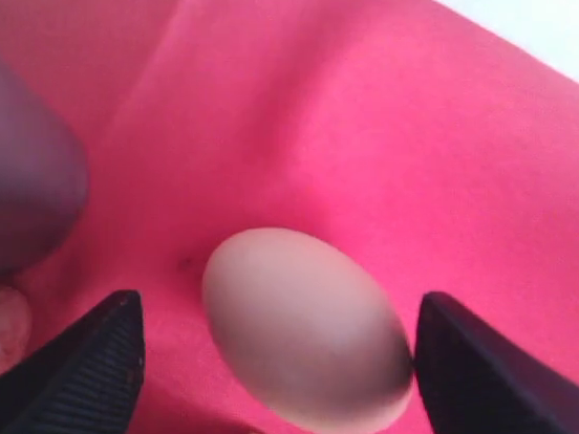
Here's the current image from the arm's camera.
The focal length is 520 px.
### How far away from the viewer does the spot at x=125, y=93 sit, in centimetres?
16.0

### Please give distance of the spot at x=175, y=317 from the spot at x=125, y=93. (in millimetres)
71

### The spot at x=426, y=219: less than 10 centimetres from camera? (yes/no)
No.

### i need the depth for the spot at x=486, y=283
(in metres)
0.149

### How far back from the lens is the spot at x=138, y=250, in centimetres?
15.5

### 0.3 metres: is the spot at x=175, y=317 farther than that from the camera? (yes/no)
No.

